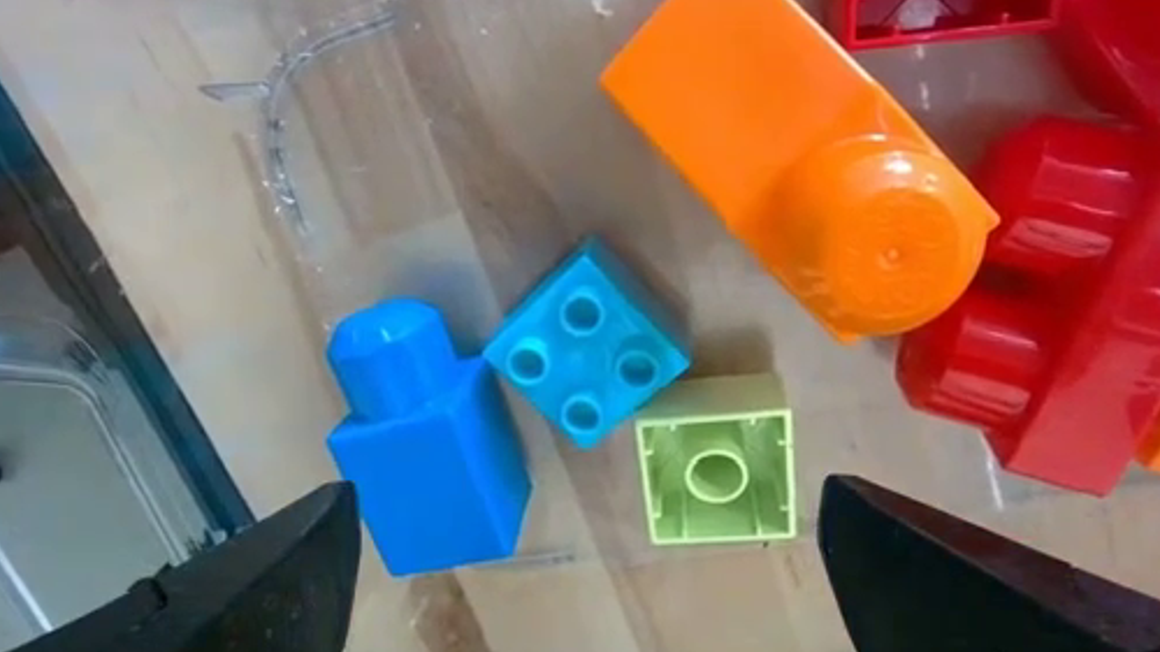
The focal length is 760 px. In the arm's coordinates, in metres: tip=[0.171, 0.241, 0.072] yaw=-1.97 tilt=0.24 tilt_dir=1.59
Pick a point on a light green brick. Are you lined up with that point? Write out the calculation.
Light green brick: pixel (713, 430)
Where the gripper would land: (647, 368)
Gap right in the image ≈ 0.015 m
Gap up in the image ≈ -0.014 m
Image right, in the arm's axes = (cos(yaw), sin(yaw)) = (cos(-1.97), sin(-1.97)) = (-0.389, -0.921)
Image up, in the arm's axes = (-sin(yaw), cos(yaw)) = (0.921, -0.389)
Move = gap right × image right + gap up × image up = 0.015 × (-0.389, -0.921) + (-0.014) × (0.921, -0.389) = (-0.019, -0.008) m
New position = tip + move = (0.171, 0.241) + (-0.019, -0.008) = (0.152, 0.233) m
Distance to move = √((-0.019)² + (-0.008)²) = 0.021 m
Lined up (within 0.02 m)? 0.021 ≥ 0.02, so no
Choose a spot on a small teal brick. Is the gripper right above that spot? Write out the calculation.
Small teal brick: pixel (590, 351)
Where the gripper would land: (647, 368)
Gap right in the image ≈ -0.012 m
Gap up in the image ≈ 0.003 m
Image right, in the arm's axes = (cos(yaw), sin(yaw)) = (cos(-1.97), sin(-1.97)) = (-0.389, -0.921)
Image up, in the arm's axes = (-sin(yaw), cos(yaw)) = (0.921, -0.389)
Move = gap right × image right + gap up × image up = -0.012 × (-0.389, -0.921) + 0.003 × (0.921, -0.389) = (0.007, 0.010) m
New position = tip + move = (0.171, 0.241) + (0.007, 0.010) = (0.178, 0.251) m
Distance to move = √(0.007² + 0.010²) = 0.012 m
Lined up (within 0.02 m)? 0.012 < 0.02, so yes
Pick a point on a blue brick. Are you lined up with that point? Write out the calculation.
Blue brick: pixel (425, 444)
Where the gripper would land: (647, 368)
Gap right in the image ≈ -0.045 m
Gap up in the image ≈ -0.017 m
Image right, in the arm's axes = (cos(yaw), sin(yaw)) = (cos(-1.97), sin(-1.97)) = (-0.389, -0.921)
Image up, in the arm's axes = (-sin(yaw), cos(yaw)) = (0.921, -0.389)
Move = gap right × image right + gap up × image up = -0.045 × (-0.389, -0.921) + (-0.017) × (0.921, -0.389) = (0.002, 0.048) m
New position = tip + move = (0.171, 0.241) + (0.002, 0.048) = (0.173, 0.289) m
Distance to move = √(0.002² + 0.048²) = 0.048 m
Lined up (within 0.02 m)? 0.048 ≥ 0.02, so no
